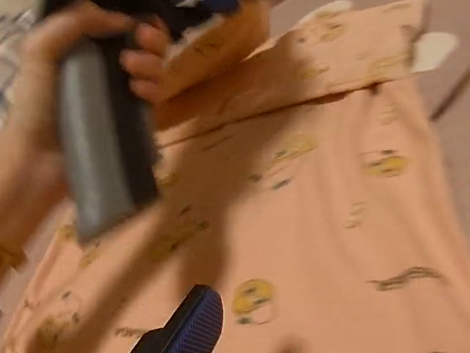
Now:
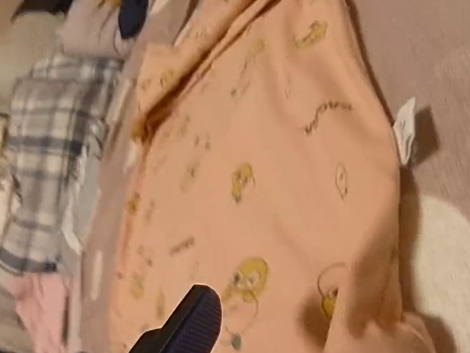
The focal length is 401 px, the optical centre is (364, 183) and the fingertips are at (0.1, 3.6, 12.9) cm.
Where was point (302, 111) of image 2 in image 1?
[371, 258]
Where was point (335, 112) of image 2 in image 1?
[427, 282]
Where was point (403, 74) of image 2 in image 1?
out of view
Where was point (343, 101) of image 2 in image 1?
[435, 269]
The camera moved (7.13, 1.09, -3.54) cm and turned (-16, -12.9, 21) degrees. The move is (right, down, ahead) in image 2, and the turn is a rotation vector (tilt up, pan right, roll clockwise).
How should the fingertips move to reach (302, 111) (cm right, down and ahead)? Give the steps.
In image 1: (371, 258)
Lens distortion: small
With the camera's turn undone = (371, 258) rotated by (16, 12.9, -21) degrees = (468, 123)
Shift in x = 468 - 302 = 166 px
Pixels from centre = 468 - 364 = 104 px
Depth = (focal length · move right - pixels from centre · move ahead) / shift = (401 · 7.13 - 104 · (-3.54)) / 166 = (2859.13 - (-368.16)) / 166 = 3227.29 / 166 = 19.4 cm
Right of the camera = (x - centre x) · depth / focal length = (302 - 364) · 19.4 / 401 = -3.0 cm
Down from the camera = (y - centre y) · depth / focal length = (111 - 183) · 19.4 / 401 = -3.5 cm
Offset = (right, down, depth) - fingertips = (-3.0, -3.5, 19.4) - (0.1, 3.6, 12.9) = (-3.1, -7.1, 6.5) cm
Is that point where the fingertips would close? no
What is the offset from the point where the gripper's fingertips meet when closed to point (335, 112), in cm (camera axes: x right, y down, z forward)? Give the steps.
In image 1: (427, 282)
Lens distortion: small
With the camera's turn undone = (427, 282) rotated by (16, 12.9, -21) degrees = (534, 125)
Shift in x = 534 - 335 = 199 px
Pixels from centre = 534 - 364 = 170 px
Depth = (focal length · move right - pixels from centre · move ahead) / shift = (401 · 7.13 - 170 · (-3.54)) / 199 = (2859.13 - (-601.8)) / 199 = 3460.93 / 199 = 17.4 cm
Right of the camera = (x - centre x) · depth / focal length = (335 - 364) · 17.4 / 401 = -1.3 cm
Down from the camera = (y - centre y) · depth / focal length = (112 - 183) · 17.4 / 401 = -3.1 cm
Offset = (right, down, depth) - fingertips = (-1.3, -3.1, 17.4) - (0.1, 3.6, 12.9) = (-1.4, -6.7, 4.5) cm
Is that point where the fingertips would close? no
